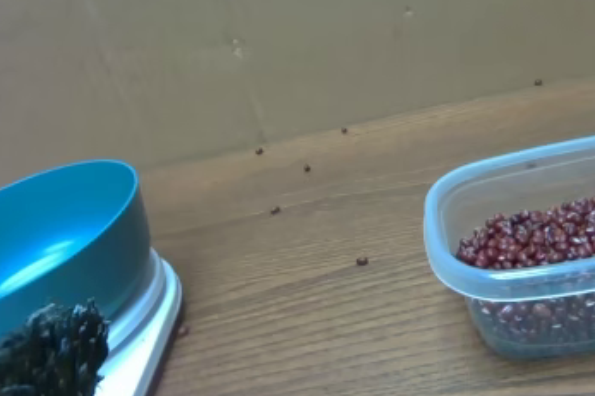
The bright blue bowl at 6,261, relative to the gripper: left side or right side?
left
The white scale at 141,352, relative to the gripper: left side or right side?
left
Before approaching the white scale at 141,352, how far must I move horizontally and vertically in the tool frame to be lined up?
149mm to the left and 197mm down
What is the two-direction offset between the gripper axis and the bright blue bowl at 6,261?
280mm to the left and 188mm down
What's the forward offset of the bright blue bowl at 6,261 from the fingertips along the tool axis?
roughly 262mm
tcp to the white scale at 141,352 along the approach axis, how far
roughly 184mm
